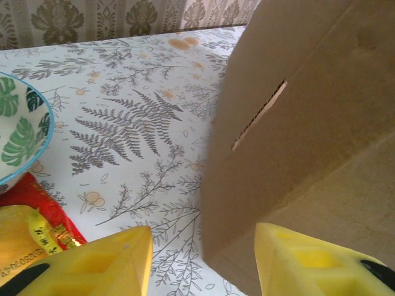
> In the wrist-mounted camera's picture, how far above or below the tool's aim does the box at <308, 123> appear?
Move 1.2 inches up.
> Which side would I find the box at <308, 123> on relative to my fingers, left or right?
Right!
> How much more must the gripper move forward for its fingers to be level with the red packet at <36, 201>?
2.6 inches in the pointing direction.
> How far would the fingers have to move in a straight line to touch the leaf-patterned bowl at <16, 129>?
Estimated at 7.5 inches.
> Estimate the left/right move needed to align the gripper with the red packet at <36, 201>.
Just about 4.7 inches to the left.
